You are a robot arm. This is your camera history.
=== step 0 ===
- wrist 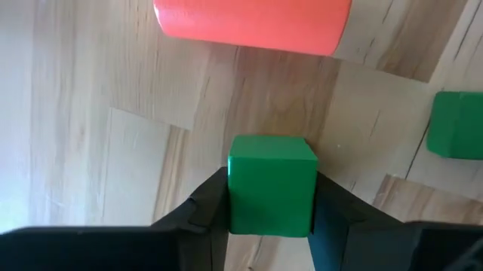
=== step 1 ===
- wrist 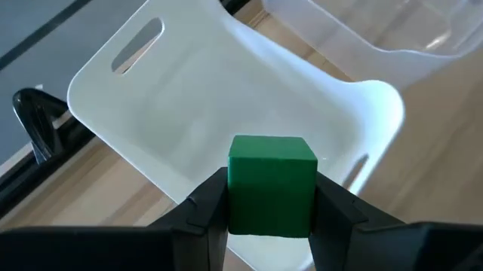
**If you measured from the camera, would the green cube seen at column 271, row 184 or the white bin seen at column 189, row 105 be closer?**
green cube

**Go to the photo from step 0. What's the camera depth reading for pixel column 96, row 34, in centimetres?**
11.2

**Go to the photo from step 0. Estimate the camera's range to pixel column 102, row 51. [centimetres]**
11.3

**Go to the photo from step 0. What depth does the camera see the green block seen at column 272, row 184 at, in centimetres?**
8.4

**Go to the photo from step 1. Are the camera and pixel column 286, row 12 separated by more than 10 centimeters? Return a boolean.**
true

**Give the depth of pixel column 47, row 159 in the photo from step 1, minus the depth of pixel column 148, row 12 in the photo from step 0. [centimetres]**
11.3

